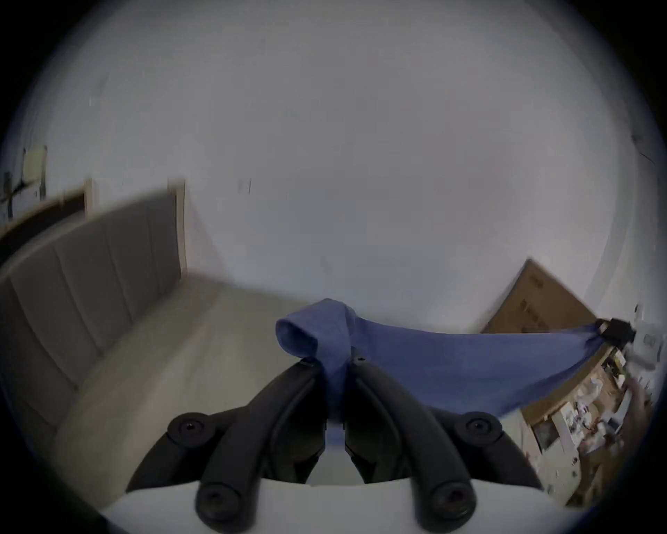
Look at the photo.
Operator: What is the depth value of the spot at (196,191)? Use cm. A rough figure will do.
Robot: 57 centimetres
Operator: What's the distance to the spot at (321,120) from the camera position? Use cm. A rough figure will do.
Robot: 47 centimetres
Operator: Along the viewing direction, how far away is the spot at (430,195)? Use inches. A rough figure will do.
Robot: 22 inches
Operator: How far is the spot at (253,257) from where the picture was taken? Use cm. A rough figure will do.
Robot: 70 centimetres
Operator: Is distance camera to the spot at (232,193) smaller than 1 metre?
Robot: Yep
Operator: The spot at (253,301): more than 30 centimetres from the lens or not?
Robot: Yep
